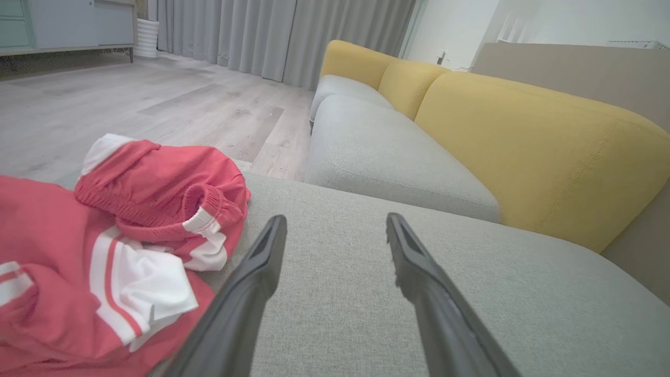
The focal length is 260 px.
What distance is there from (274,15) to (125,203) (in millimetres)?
3781

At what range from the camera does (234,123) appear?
1676mm

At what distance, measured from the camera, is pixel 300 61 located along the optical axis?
3420mm

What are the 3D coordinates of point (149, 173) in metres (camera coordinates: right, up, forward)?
(-0.151, 0.022, 0.205)

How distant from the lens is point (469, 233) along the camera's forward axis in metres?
0.440

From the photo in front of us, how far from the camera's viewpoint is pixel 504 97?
93.0cm

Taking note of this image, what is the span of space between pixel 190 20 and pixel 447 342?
422.3 cm

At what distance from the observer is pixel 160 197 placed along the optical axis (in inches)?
8.56

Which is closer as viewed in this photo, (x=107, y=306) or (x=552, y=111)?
(x=107, y=306)

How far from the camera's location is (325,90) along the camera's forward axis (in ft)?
5.947

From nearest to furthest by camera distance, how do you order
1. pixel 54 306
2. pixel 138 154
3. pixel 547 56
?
pixel 54 306 < pixel 138 154 < pixel 547 56

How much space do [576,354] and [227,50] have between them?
4068mm

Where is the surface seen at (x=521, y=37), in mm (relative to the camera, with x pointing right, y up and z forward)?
(1194, 1037, 1566)

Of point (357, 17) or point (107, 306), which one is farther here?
point (357, 17)

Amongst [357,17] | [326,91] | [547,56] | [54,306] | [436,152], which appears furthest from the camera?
[357,17]

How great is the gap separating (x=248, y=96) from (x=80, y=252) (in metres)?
2.525

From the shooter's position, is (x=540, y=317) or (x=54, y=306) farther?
(x=540, y=317)

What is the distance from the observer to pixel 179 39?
3.198 meters

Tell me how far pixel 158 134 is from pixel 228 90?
1323mm

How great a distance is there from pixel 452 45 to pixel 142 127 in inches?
88.19

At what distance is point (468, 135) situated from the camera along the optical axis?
41.65 inches

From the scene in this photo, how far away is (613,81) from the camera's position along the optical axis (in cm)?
83.1

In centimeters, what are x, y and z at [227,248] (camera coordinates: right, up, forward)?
(-9.5, -4.4, 22.5)
